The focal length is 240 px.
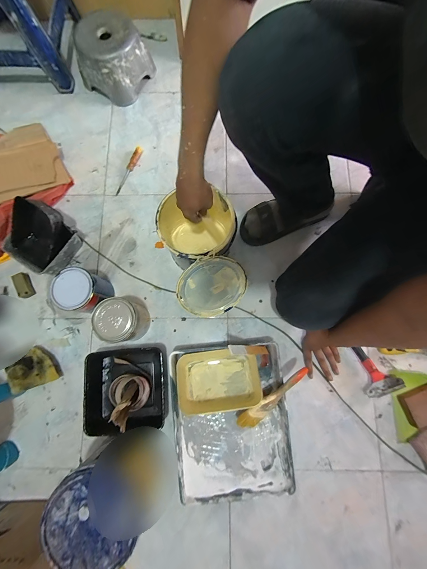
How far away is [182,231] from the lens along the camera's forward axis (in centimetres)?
74.4

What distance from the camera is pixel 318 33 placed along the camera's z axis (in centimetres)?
26.1

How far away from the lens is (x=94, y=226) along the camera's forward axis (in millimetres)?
769

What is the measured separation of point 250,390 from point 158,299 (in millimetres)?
359

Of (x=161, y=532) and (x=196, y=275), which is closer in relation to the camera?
(x=196, y=275)

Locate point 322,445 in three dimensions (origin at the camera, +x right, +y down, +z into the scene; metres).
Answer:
(0.293, 0.434, 0.656)

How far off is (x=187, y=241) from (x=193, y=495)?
666 mm

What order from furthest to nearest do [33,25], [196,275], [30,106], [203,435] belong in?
[30,106] → [33,25] → [203,435] → [196,275]

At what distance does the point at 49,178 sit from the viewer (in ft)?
2.487

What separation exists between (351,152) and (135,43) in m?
0.812

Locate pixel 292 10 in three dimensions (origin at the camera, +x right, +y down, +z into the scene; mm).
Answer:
(88, -304, 271)

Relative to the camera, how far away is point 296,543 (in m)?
0.621

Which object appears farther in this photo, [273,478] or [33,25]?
[33,25]

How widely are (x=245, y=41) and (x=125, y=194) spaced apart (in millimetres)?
597

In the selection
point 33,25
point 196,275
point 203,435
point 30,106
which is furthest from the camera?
point 30,106

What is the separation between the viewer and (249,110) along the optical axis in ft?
0.959

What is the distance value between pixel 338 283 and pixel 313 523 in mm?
633

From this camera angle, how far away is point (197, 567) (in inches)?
23.99

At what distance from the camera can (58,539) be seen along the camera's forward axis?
448 mm

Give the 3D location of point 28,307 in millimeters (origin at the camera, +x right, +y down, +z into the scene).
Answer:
(-558, 70, 729)

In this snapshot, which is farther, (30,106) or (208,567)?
(30,106)

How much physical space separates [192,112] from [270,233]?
406mm

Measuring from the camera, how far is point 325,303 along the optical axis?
51.1 centimetres
